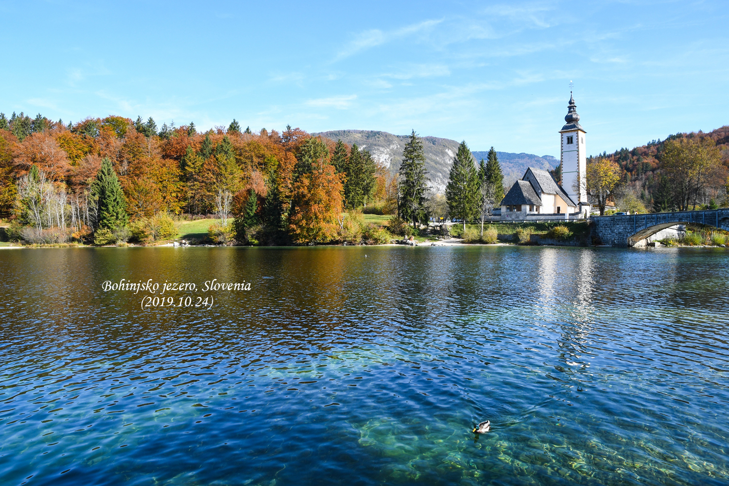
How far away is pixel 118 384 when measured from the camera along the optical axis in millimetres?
12047

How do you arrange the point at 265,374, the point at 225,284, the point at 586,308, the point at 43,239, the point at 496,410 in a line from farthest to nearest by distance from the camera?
the point at 43,239 > the point at 225,284 > the point at 586,308 > the point at 265,374 > the point at 496,410

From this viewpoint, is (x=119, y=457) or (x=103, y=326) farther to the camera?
(x=103, y=326)

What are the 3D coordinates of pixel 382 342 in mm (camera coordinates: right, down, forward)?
(733, 4016, 16188)

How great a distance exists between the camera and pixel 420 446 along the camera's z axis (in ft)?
28.8

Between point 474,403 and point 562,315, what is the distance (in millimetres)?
12120

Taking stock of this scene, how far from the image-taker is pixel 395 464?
8086 mm

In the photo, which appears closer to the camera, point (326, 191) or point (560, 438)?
point (560, 438)

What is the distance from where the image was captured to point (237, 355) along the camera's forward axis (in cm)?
1466

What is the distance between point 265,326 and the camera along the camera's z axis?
61.0 feet

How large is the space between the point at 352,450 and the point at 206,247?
2788 inches

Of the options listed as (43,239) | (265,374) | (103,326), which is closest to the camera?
(265,374)

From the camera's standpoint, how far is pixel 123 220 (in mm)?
77875

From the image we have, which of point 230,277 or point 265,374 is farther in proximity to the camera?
point 230,277

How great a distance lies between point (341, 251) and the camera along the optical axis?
202 feet

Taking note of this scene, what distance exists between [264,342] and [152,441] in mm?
7367

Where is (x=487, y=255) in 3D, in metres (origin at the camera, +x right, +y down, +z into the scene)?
(16.29, 1.71, 53.44)

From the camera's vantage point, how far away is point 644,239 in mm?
73562

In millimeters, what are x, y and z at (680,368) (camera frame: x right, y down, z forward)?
(10351, 4097, 13180)

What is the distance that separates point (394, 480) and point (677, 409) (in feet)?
26.0

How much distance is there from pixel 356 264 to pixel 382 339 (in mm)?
26449

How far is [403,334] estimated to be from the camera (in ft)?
57.3

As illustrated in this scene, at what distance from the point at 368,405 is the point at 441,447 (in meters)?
2.51
